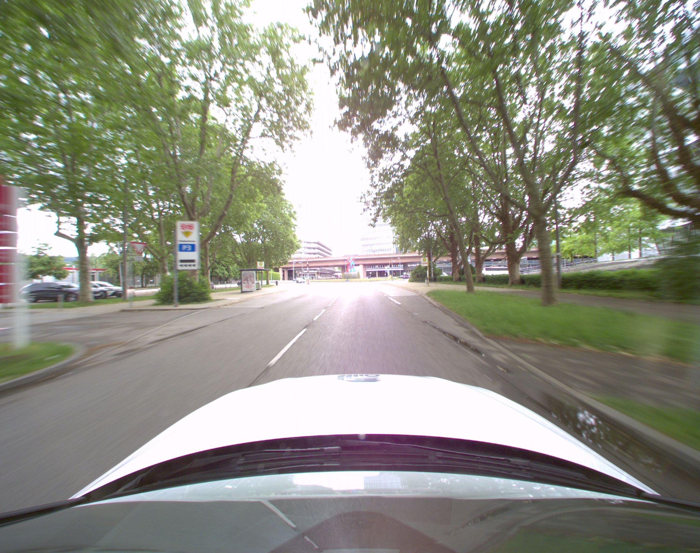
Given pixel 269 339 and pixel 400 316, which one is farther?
pixel 400 316

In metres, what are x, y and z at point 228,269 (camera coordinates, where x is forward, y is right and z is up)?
(71.14, -34.28, 1.54)

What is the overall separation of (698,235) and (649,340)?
33.8ft

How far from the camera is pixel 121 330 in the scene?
8.80m

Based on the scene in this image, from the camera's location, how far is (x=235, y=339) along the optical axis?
264 inches

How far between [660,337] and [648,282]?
12604mm

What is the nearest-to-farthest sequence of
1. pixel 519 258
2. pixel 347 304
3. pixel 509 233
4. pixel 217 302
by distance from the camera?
pixel 347 304
pixel 217 302
pixel 509 233
pixel 519 258

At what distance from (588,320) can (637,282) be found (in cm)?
1207

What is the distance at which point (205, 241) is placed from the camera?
17756 mm

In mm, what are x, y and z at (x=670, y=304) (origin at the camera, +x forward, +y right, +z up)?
(10429, 12570, -1152)

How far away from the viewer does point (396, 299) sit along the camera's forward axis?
57.8ft

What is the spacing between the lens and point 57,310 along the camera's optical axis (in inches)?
579

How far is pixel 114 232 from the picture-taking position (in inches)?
838

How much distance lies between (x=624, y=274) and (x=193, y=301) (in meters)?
26.8

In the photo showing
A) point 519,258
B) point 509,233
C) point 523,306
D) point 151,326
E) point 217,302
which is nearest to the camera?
point 523,306

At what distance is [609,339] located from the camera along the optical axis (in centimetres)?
532

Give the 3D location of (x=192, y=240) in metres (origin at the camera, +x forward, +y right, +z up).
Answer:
(14.74, -9.11, 1.91)

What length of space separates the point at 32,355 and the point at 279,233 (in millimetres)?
38688

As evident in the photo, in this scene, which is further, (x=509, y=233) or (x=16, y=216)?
(x=509, y=233)

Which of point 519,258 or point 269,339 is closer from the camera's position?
point 269,339

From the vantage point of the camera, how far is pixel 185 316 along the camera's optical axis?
38.1 feet

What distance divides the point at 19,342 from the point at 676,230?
23.1 meters

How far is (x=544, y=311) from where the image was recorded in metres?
8.32
